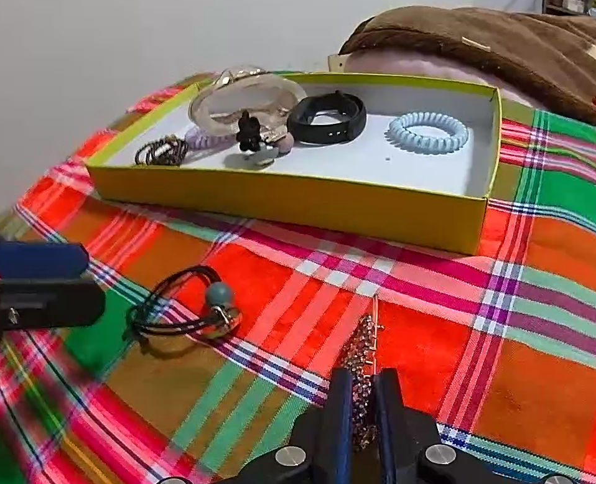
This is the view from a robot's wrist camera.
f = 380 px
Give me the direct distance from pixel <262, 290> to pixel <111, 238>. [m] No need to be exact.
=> 0.13
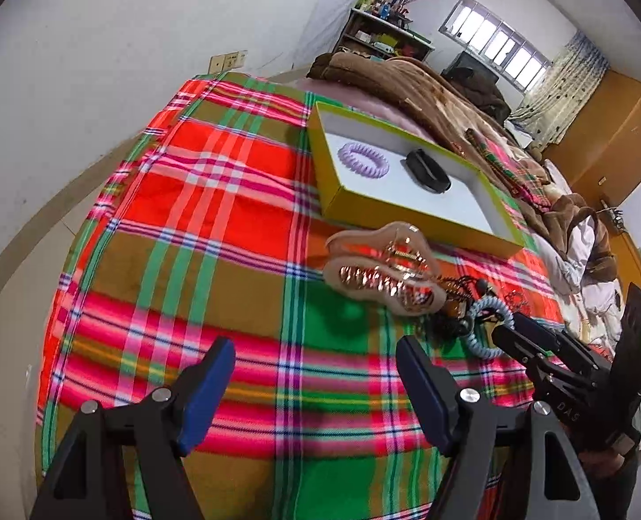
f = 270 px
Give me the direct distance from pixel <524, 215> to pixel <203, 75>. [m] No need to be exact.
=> 0.75
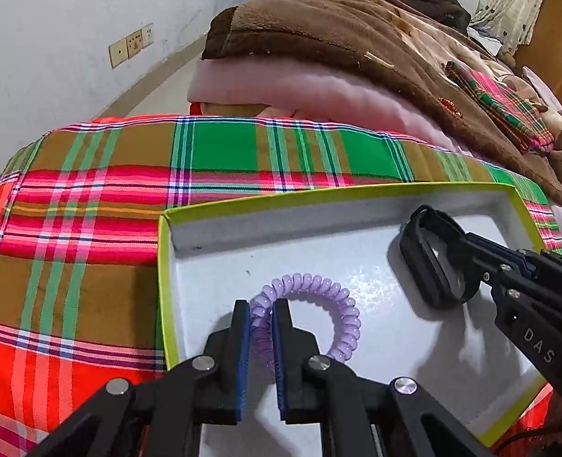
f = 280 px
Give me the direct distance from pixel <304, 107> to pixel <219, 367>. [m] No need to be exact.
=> 0.30
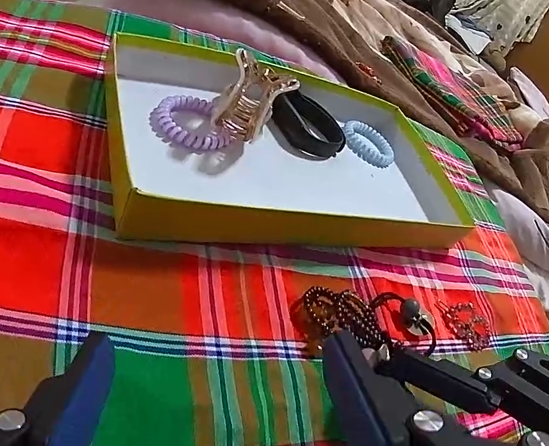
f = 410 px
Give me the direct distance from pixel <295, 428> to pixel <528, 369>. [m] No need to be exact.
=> 0.12
